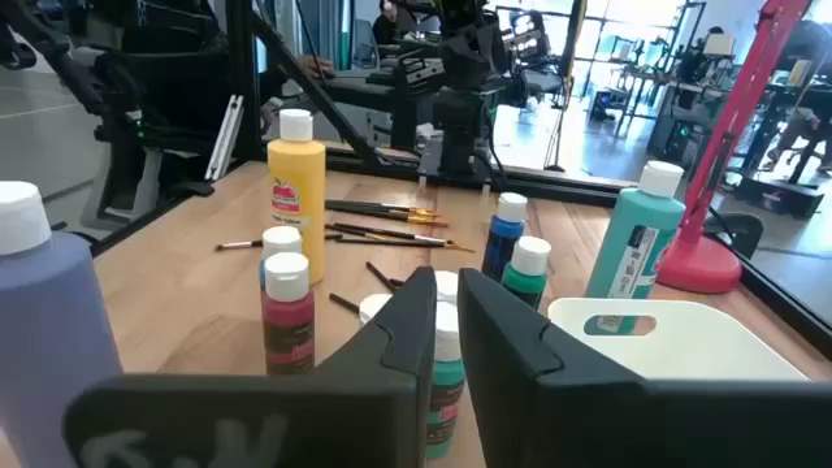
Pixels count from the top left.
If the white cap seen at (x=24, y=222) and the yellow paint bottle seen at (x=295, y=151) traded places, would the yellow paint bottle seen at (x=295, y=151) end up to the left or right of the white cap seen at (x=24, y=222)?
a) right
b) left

b

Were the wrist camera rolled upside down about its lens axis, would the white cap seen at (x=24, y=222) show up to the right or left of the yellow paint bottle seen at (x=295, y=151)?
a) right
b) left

a

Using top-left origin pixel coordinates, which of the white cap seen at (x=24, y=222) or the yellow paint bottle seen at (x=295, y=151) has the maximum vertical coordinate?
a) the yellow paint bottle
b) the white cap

b

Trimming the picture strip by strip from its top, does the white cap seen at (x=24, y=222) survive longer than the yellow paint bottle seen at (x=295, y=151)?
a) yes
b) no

a

